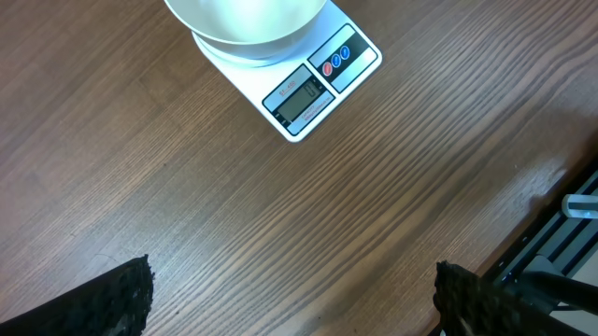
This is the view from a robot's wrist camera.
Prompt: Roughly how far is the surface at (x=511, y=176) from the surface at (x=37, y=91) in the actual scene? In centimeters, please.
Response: About 58.0cm apart.

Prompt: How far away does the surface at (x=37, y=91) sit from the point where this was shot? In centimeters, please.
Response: It's roughly 36.1cm from the lens.

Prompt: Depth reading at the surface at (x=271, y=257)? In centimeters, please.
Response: 34.7cm.

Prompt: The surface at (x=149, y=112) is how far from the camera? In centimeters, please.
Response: Maybe 36.1cm.

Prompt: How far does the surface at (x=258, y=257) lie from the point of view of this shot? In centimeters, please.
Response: Somewhere near 34.7cm.

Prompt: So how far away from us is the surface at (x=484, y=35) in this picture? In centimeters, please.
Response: Depth: 37.8cm.

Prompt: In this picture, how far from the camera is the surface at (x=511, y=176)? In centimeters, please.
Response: Its depth is about 36.1cm.

